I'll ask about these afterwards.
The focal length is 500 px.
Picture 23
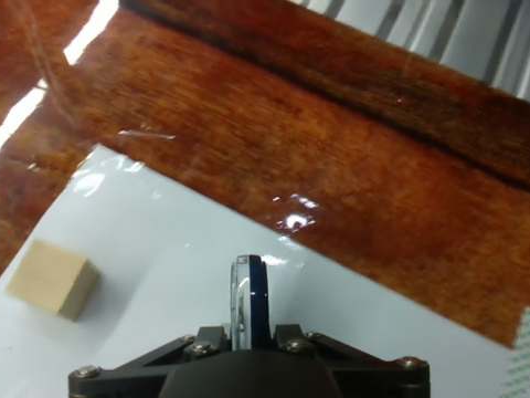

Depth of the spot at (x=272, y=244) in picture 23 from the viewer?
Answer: 292 mm
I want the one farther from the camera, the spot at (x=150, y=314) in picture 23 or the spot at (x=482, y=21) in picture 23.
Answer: the spot at (x=482, y=21) in picture 23
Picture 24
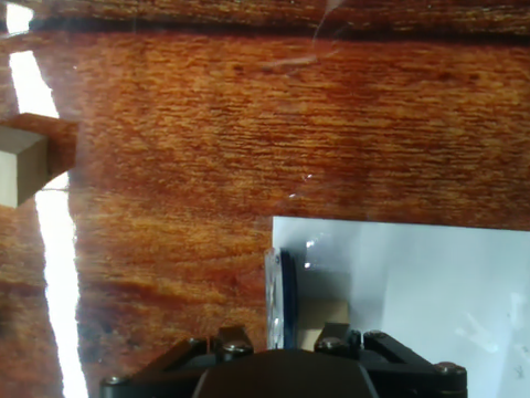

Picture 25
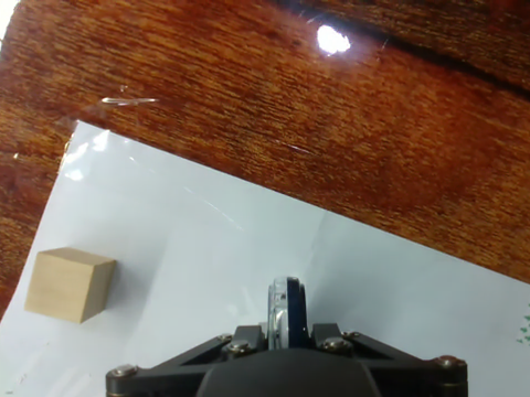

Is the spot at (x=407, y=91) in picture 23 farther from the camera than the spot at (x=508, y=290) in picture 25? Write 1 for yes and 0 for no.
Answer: 1
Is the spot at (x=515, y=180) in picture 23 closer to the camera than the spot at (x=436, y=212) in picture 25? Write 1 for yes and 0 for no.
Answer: 0
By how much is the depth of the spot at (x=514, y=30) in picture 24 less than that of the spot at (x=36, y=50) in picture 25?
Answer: 58 mm
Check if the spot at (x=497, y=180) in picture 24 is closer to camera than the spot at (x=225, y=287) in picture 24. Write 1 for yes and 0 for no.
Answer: 1
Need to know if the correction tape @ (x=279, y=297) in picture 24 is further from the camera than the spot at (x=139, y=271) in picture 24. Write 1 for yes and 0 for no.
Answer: 0
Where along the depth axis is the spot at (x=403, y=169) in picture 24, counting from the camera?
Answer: 268 mm
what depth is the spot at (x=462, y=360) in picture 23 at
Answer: 274 mm
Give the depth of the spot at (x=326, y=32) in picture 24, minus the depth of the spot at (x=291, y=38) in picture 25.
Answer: -37 mm
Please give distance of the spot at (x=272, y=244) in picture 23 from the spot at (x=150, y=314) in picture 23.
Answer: 78 mm
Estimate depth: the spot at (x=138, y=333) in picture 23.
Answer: 270 mm
